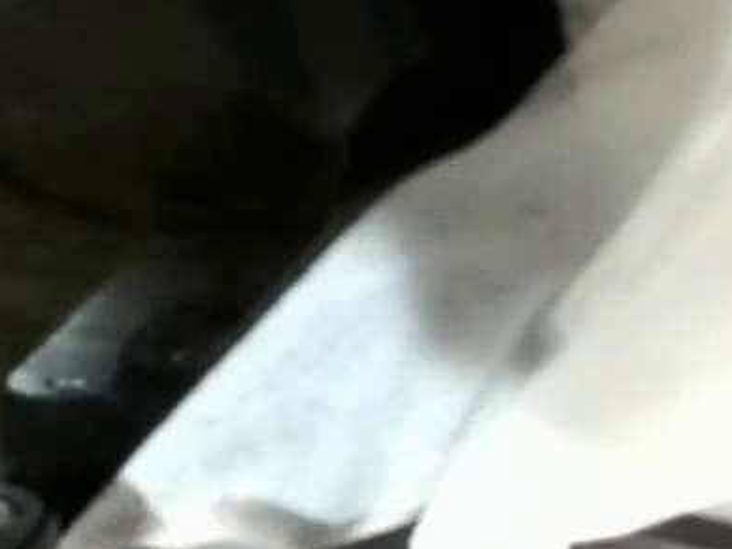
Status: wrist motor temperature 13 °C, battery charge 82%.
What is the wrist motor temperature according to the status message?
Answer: 13 °C
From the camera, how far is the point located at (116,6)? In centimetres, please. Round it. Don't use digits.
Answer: Fourteen centimetres
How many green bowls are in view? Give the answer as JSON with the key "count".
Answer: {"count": 0}
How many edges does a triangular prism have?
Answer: Nine edges
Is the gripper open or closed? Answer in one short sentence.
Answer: I can't tell, because the gripper's fingers aren't clearly visible in this photo.
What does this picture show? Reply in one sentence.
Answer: A blurry close-up shows a pale, brightly lit surface with soft shadows running diagonally across the frame, next to a very dark area at the upper left.
